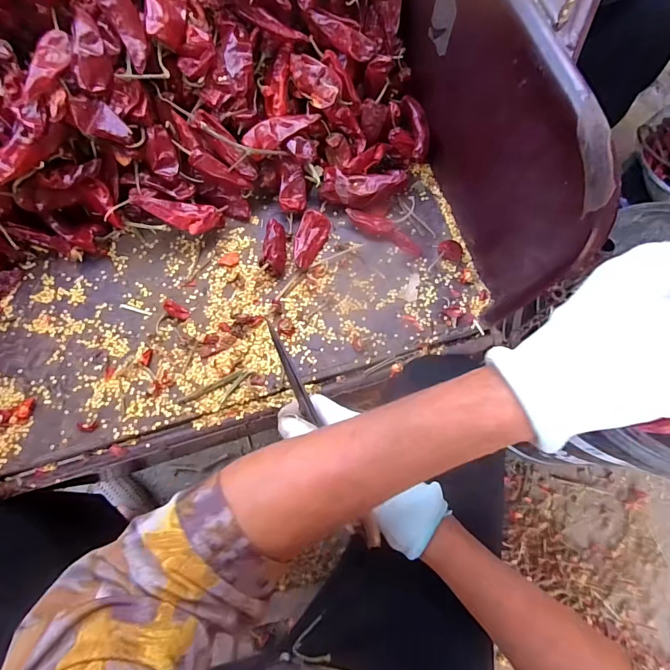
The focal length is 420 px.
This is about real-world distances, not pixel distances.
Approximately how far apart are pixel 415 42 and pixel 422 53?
2.2cm

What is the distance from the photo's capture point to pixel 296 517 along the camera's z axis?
0.221 metres

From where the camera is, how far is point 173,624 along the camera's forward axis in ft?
0.700

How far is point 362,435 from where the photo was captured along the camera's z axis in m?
0.220

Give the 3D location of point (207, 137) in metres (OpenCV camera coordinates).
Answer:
(-0.133, -0.207, 0.418)

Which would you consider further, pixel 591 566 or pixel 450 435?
pixel 591 566

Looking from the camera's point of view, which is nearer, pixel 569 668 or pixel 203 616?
pixel 203 616

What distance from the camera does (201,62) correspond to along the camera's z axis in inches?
15.41

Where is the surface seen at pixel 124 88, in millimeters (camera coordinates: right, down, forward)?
(-200, -236, 377)

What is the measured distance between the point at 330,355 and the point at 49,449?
0.275m

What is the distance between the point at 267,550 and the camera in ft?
0.742

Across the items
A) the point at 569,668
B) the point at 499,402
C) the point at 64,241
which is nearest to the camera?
the point at 499,402

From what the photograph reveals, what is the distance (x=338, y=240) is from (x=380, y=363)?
0.143m

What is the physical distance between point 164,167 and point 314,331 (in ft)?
0.744

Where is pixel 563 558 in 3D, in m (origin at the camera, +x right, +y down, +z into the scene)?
(0.363, 0.351, 0.701)

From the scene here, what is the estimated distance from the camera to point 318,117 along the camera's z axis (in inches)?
17.11

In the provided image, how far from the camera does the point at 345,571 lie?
401 mm

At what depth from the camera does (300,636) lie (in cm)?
37.6

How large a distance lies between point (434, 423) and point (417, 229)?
1.018 feet

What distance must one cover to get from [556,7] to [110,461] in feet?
1.676

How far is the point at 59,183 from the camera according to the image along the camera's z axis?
1.279 feet

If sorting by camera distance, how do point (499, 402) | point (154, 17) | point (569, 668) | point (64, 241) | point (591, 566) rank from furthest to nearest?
point (591, 566) > point (64, 241) > point (154, 17) > point (569, 668) > point (499, 402)

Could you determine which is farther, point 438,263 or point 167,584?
point 438,263
